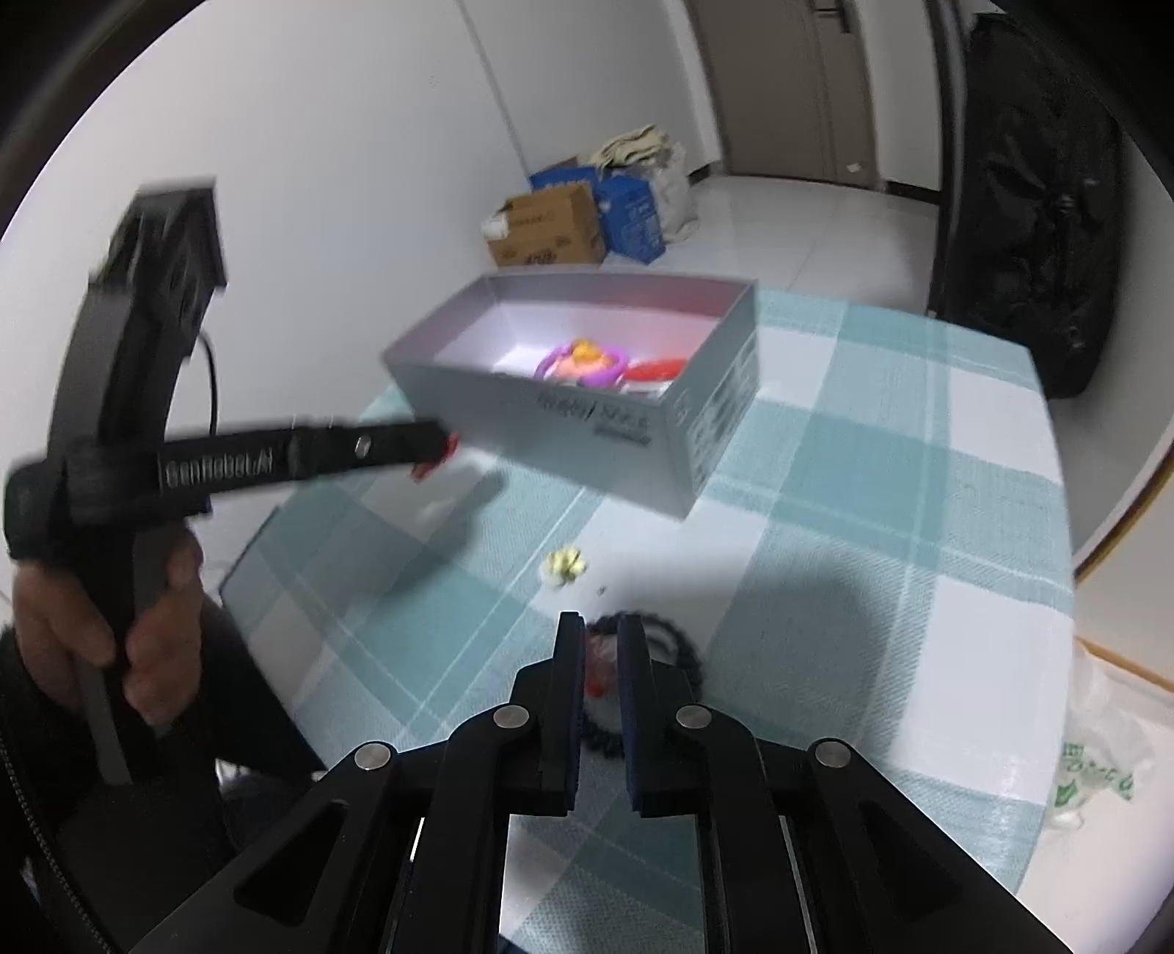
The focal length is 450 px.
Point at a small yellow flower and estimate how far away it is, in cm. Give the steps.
Position in the image: (565, 565)
Opposite edges: (541, 575), (582, 559)
Size in pixels = sqrt((582 - 541)^2 + (575 - 559)^2) = 44 px
Actual size ≈ 1.9 cm
Distance = focal length * actual size / size in pixels = 450 * 1.9 / 44 = 19.4 cm
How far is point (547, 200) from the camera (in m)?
0.950
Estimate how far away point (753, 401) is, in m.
0.218
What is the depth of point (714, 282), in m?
0.189
